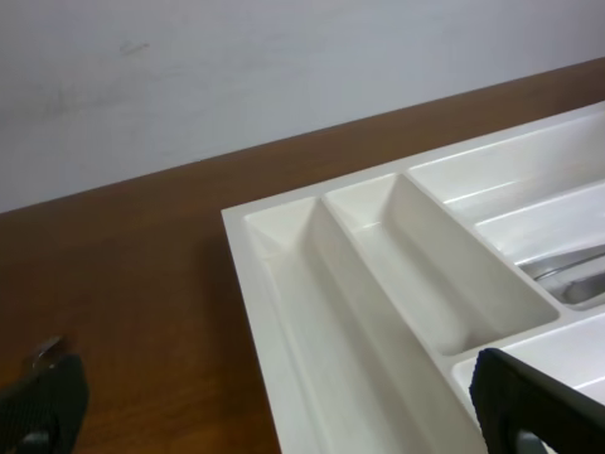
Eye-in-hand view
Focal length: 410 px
Question: how far is the metal spoon at (551, 265) in front of gripper along the direction its pointing
A. 3.8 inches
B. 8.0 inches
C. 16.6 inches
Answer: B.

Question: The metal spoon at (551, 265) sits on which side of the fingers, left or right?
A. right
B. left
Answer: A.

